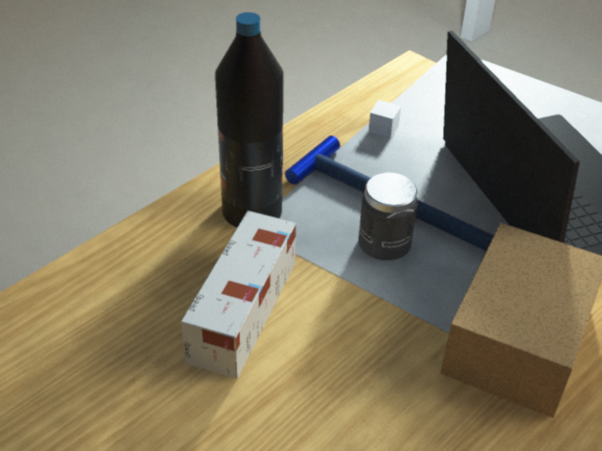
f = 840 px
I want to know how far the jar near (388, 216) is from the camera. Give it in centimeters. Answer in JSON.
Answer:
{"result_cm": 110.0}
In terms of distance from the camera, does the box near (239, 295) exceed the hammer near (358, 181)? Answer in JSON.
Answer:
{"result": false}
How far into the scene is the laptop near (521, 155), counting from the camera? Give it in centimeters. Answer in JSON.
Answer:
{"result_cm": 111.5}
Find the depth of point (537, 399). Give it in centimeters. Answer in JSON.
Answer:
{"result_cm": 96.7}
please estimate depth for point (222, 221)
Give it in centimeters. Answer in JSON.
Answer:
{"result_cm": 121.4}
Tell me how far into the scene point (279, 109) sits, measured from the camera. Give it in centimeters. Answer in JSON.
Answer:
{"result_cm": 108.9}
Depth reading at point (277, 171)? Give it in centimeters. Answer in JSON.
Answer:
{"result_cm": 115.1}
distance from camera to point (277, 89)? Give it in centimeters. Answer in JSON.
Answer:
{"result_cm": 106.2}
